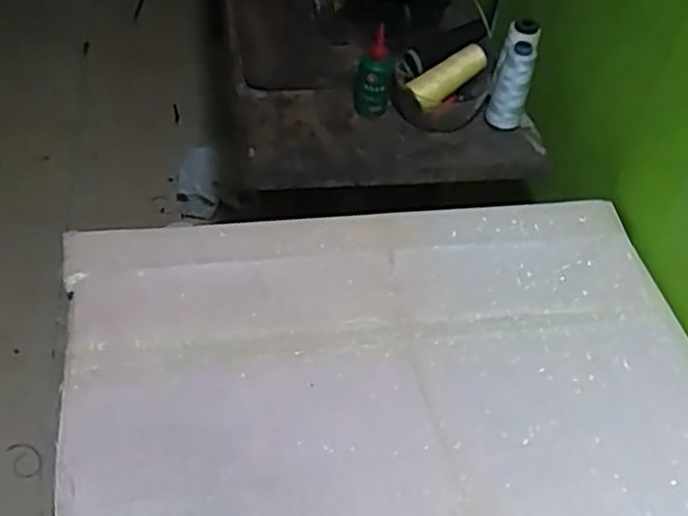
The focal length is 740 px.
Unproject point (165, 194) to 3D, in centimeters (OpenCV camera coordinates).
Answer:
(-48.2, -17.1, 199.1)

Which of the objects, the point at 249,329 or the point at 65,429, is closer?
the point at 65,429

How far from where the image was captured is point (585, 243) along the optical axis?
0.829 meters

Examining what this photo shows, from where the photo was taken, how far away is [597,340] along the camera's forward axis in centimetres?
75.0

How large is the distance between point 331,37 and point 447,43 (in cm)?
18.6

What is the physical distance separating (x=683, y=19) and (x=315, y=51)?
469 millimetres

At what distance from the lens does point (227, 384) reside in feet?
2.215

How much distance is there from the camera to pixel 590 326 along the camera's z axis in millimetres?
760

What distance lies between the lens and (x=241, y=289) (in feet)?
2.454

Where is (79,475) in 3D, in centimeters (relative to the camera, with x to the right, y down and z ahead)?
(-21.8, 17.8, 60.5)

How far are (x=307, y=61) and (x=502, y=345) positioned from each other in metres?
0.515

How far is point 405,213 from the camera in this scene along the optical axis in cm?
83.9

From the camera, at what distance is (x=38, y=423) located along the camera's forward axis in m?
1.465

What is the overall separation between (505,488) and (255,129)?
0.539 m

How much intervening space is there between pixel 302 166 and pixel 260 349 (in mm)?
302

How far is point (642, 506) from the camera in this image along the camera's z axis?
24.73 inches

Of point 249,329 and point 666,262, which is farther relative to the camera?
point 666,262

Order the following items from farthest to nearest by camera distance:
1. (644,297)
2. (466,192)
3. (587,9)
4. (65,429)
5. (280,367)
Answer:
(587,9)
(466,192)
(644,297)
(280,367)
(65,429)

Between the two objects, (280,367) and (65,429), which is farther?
(280,367)

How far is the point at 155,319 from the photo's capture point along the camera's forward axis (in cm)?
72.5

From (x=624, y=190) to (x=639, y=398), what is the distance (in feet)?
0.920

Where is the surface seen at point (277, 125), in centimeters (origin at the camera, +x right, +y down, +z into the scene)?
(-8.6, -17.1, 94.7)

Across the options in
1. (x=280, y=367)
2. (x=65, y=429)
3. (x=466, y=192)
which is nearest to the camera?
(x=65, y=429)
